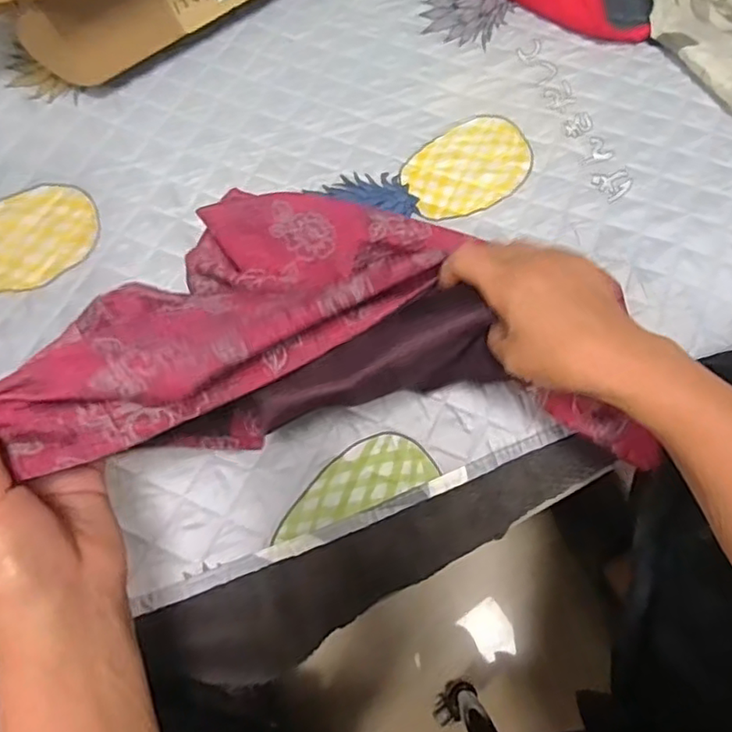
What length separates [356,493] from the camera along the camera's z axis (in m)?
0.471

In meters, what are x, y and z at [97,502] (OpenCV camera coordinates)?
(-0.155, 0.080, 0.374)

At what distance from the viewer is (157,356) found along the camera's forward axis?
344mm

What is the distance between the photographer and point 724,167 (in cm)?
54.9

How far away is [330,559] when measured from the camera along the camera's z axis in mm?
473

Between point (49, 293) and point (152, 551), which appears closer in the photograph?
point (152, 551)

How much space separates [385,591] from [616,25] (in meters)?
0.649

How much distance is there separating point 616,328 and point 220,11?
0.583 meters

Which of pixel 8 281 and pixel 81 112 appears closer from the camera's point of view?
pixel 8 281

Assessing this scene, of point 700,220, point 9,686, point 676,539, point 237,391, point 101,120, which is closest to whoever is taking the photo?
point 9,686

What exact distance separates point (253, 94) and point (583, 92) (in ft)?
1.179

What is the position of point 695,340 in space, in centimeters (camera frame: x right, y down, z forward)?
(29.1, -2.2, 49.4)

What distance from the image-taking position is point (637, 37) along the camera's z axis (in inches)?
24.81

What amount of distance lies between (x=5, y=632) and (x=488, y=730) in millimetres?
462

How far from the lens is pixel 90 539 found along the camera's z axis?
1.122ft

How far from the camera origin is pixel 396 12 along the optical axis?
688mm

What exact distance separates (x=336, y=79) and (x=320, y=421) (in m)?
0.396

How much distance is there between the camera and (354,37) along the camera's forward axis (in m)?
0.674

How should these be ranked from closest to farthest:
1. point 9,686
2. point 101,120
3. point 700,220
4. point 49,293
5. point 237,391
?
point 9,686, point 237,391, point 700,220, point 49,293, point 101,120

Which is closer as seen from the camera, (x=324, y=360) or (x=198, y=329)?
(x=198, y=329)

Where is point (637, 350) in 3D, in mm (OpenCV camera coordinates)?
(167, -9, 347)

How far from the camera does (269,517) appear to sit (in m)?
0.473

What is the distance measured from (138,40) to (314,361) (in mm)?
461
